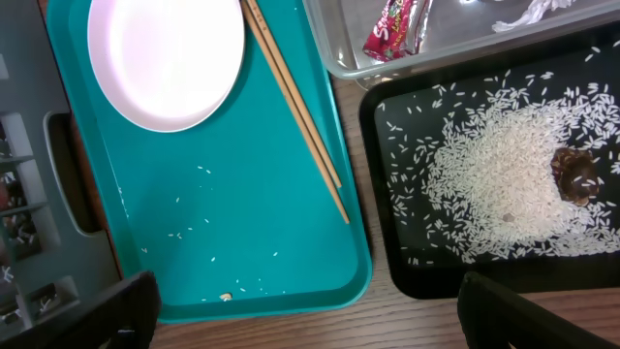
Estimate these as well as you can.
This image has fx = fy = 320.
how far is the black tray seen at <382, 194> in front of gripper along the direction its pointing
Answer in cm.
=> 19.2 cm
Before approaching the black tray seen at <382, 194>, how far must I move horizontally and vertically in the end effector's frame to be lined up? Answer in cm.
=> right 7.0 cm; down 7.1 cm
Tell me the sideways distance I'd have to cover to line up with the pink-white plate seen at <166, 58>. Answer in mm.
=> left 154 mm
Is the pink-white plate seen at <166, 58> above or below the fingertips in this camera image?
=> above
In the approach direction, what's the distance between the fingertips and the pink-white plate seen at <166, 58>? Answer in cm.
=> 28.5 cm
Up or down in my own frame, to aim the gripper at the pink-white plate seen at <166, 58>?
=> up
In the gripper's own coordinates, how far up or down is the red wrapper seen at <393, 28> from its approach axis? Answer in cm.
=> up 7.3 cm
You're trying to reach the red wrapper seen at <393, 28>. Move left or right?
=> right
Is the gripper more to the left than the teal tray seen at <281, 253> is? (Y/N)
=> N
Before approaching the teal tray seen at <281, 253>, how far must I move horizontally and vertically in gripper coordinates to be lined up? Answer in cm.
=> left 2.9 cm; down 14.7 cm
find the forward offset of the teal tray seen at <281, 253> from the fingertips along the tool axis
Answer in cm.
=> 19.9 cm
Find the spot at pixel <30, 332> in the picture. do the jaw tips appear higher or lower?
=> higher
